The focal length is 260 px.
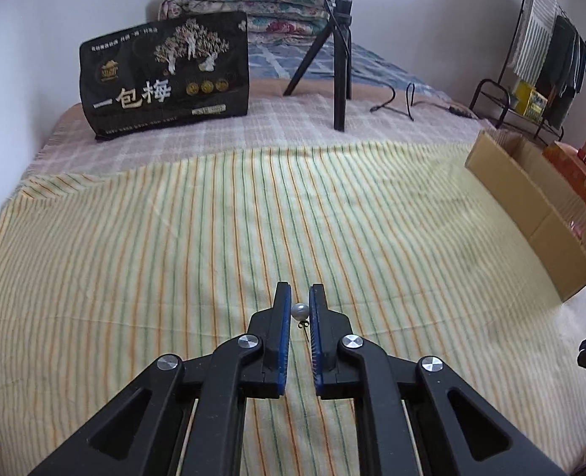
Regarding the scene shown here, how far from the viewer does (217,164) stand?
246 millimetres

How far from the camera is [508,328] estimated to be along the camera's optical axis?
0.157 metres

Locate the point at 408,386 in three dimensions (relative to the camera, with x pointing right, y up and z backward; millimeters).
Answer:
(35, -46, -64)

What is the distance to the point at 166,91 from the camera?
265mm

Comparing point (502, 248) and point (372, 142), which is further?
point (372, 142)

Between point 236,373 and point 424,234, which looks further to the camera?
point 424,234

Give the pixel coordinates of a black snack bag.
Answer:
(167, 81)

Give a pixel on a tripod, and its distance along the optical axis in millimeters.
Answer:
(339, 60), 293 millimeters

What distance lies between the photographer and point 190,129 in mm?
295

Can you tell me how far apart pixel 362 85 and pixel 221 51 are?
0.335 m

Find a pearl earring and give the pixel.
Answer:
(299, 309)

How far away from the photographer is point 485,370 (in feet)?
0.445

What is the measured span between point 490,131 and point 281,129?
31.0cm

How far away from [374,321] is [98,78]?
40.2cm

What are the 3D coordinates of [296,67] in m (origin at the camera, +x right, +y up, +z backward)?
(0.007, 0.461, -0.594)

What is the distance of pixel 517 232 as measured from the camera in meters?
0.233

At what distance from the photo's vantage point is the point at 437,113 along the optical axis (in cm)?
44.3

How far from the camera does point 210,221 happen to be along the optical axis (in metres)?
0.200

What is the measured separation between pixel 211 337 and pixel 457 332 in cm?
17.1

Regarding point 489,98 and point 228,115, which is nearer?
point 228,115
